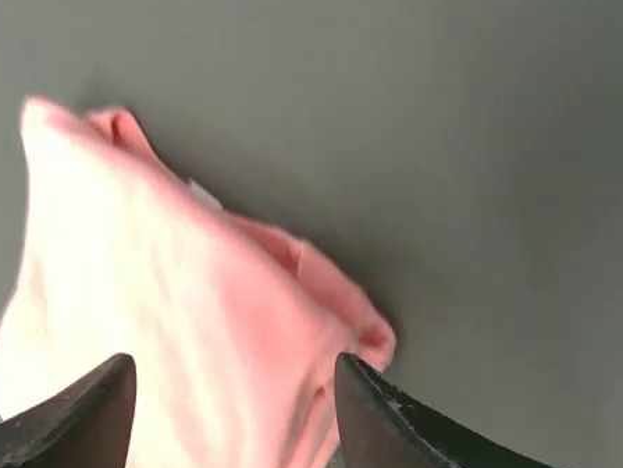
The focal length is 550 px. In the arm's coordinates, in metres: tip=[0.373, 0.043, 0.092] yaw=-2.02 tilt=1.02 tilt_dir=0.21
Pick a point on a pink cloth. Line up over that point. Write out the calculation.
Pink cloth: pixel (234, 318)
Where the gripper would land: (339, 334)
Error right in the picture ≈ -0.046 m
Error up in the picture ≈ 0.000 m
Picture right, in the arm's axes = (cos(yaw), sin(yaw)) = (cos(-2.02), sin(-2.02)) = (-0.434, -0.901)
Picture up, in the arm's axes = (-sin(yaw), cos(yaw)) = (0.901, -0.434)
Move = error right · picture right + error up · picture up = -0.046 · (-0.434, -0.901) + 0.000 · (0.901, -0.434) = (0.020, 0.041) m
Target = tip + move = (0.373, 0.043) + (0.020, 0.041) = (0.393, 0.084) m
Distance to move = √(0.020² + 0.041²) = 0.046 m
Lined up before the move (within 0.02 m)? 0.046 ≥ 0.02, so no
